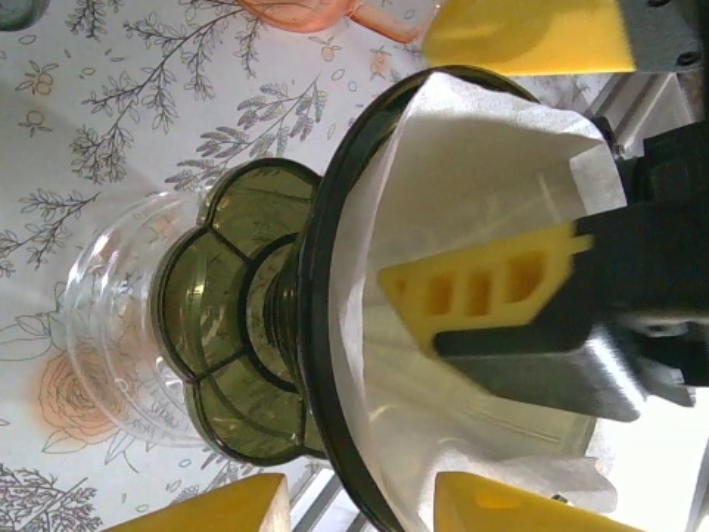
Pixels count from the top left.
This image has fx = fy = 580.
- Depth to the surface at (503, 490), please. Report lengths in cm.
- Close to 8.0 centimetres.
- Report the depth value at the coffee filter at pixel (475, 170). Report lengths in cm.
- 12.1 centimetres or so.
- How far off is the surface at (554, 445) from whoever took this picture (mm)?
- 140 millimetres from the camera.
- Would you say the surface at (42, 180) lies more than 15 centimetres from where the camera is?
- Yes.
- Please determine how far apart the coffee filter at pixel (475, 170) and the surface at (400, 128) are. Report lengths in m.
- That's roughly 0.032 metres.
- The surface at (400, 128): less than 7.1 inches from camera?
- Yes.
